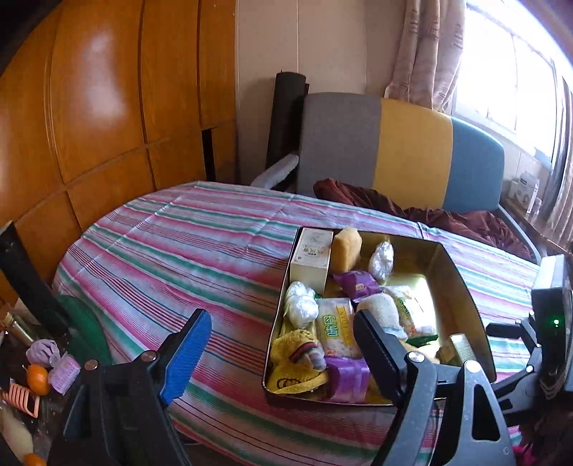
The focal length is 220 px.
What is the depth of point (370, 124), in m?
0.839
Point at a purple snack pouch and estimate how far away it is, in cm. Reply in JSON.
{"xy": [357, 284], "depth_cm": 29.0}
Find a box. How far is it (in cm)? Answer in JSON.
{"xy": [422, 264], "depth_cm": 35.7}
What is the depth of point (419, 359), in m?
0.064
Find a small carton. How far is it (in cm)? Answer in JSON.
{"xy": [309, 262], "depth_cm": 29.6}
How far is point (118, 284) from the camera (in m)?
0.325
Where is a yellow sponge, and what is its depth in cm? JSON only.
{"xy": [347, 243], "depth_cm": 30.9}
